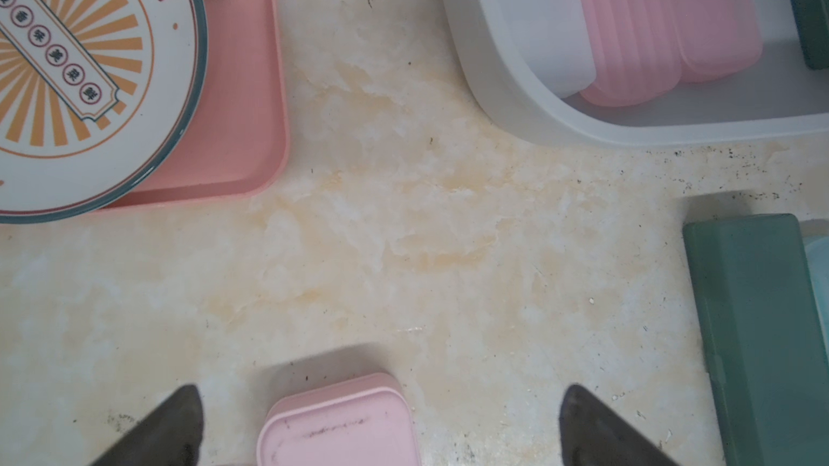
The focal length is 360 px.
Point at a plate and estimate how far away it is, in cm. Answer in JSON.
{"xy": [25, 19], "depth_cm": 21.9}
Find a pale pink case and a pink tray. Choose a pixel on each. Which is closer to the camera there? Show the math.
Pale pink case: at (337, 444), depth ≈ 20.3 cm
Pink tray: at (230, 154), depth ≈ 24.0 cm
Comparison: 20.3 < 24.0
Closer to the camera: pale pink case
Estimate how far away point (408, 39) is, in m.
0.266
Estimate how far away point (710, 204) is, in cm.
28.1
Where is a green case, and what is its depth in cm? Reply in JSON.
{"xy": [787, 451], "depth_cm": 24.2}
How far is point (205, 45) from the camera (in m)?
0.219
